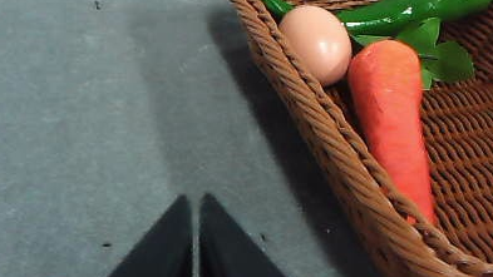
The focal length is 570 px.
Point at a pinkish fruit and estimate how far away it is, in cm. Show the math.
Pixel: (315, 43)
Edge pixels: (297, 7), (343, 76)
Size in the image = sqrt((343 - 297)^2 + (76 - 7)^2) = 83 px
Real size ≈ 5.4 cm
Depth = focal length * real size / size in the image = 570 * 5.4 / 83 = 37.1 cm
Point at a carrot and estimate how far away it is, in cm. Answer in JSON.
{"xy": [390, 117], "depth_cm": 29.0}
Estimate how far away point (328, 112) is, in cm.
25.3
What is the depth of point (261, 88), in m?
0.382
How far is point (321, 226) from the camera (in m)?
0.282
